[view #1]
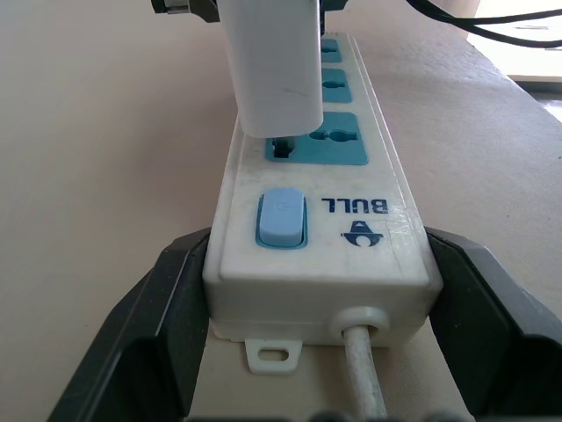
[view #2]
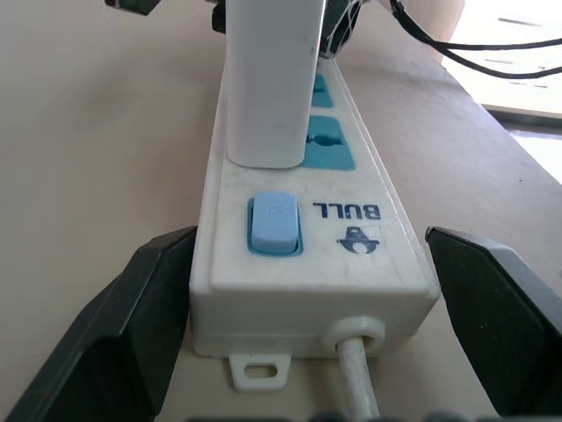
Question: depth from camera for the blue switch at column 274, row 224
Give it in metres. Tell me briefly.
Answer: The camera is 0.084 m from the blue switch at column 274, row 224.

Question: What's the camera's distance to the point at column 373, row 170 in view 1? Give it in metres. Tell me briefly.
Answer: Depth: 0.109 m.

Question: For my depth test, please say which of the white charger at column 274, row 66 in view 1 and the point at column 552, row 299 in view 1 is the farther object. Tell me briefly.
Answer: The point at column 552, row 299 in view 1 is further away.

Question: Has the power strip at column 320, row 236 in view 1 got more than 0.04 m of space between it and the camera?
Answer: Yes.

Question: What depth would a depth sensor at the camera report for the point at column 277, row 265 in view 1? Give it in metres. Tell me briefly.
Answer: 0.081 m or so.

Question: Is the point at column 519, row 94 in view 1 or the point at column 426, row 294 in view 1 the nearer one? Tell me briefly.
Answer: That would be the point at column 426, row 294 in view 1.

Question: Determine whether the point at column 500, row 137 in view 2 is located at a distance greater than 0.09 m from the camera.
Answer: Yes.

